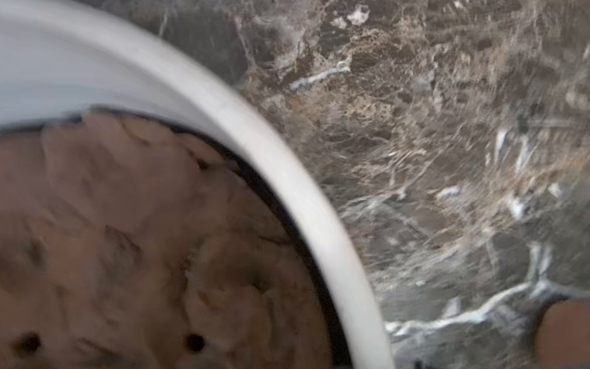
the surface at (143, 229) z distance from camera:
0.14 m
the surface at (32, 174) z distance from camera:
0.15 m
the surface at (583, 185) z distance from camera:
0.23 m
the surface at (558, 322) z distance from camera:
0.22 m
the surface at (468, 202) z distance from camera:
0.24 m
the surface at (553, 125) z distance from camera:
0.24 m
